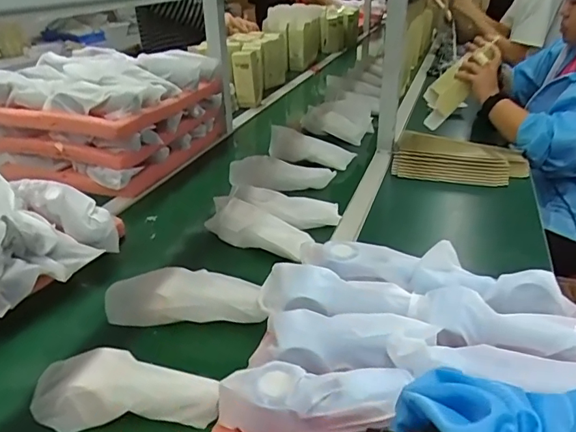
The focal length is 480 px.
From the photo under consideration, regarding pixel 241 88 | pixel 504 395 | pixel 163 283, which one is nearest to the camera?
pixel 504 395

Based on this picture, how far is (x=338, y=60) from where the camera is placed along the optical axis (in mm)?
2248

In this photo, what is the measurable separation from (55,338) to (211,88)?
2.167 ft

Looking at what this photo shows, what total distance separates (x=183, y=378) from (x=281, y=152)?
27.05 inches

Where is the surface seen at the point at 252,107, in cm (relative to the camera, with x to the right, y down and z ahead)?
(-11.2, -33.8, 150.2)

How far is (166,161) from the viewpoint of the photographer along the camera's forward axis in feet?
3.398

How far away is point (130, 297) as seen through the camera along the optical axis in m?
0.604

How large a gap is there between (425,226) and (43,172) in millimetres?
831

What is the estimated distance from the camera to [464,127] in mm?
1522

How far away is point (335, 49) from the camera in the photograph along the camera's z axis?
2.291 metres

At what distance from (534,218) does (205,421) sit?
96.0 cm

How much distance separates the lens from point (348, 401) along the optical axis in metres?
0.439

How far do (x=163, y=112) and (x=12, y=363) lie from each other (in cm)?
53.4

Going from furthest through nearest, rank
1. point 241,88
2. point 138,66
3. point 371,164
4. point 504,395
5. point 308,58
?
1. point 308,58
2. point 241,88
3. point 371,164
4. point 138,66
5. point 504,395

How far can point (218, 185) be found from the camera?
3.724 ft

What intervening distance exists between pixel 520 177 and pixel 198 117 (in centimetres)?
73.4

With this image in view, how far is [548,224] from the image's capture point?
1219mm

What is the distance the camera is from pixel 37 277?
2.145 feet

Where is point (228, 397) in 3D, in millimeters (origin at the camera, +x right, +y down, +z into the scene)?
(-54, 164, 436)

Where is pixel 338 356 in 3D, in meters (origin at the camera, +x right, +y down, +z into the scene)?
(0.051, 0.144, 0.493)

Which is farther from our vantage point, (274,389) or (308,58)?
(308,58)

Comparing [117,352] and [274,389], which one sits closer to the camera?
[274,389]

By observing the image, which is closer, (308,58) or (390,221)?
(390,221)
